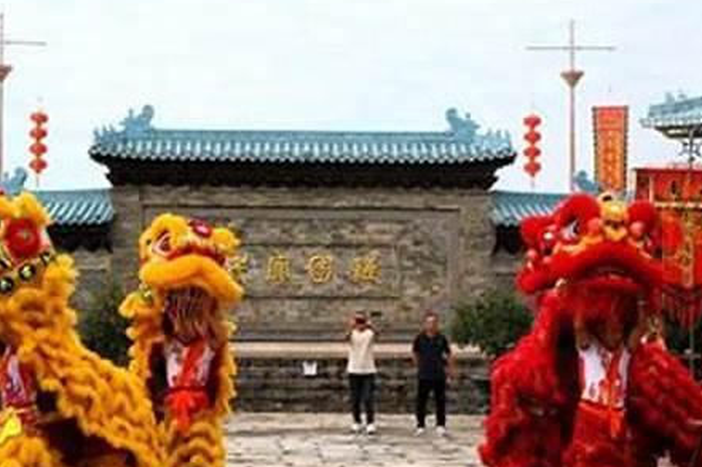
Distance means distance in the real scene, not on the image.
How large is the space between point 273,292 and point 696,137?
1315 cm

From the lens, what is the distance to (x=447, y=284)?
105 feet

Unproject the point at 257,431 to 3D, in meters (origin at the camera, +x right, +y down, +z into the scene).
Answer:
(-1.20, 2.54, 19.92)

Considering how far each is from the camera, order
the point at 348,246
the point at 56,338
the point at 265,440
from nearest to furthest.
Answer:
the point at 56,338 → the point at 265,440 → the point at 348,246

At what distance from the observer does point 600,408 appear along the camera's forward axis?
9.02 m

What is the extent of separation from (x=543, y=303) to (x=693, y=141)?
99.5ft

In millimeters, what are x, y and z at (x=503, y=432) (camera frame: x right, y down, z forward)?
(953, 1248, 9729)

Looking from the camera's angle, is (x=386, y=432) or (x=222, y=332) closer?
(x=222, y=332)

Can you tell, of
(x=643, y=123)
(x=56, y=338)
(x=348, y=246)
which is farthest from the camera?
(x=643, y=123)

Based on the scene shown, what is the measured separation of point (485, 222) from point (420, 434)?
1391 cm

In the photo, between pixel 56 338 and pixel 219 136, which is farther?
pixel 219 136

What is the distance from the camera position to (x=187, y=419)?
9.62 metres

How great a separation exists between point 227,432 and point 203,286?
10.1m

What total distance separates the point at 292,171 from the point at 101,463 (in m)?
23.5

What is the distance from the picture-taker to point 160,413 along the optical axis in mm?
9880

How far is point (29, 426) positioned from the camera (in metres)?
8.44

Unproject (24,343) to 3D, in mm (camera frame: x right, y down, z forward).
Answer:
(-1794, 605, 8538)

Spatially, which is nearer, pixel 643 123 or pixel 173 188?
pixel 173 188

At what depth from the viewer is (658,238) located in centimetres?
935

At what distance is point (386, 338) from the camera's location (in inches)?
1238

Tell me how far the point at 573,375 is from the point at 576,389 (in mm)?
97

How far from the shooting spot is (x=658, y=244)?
30.6 ft

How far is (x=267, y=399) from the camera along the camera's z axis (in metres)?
26.3
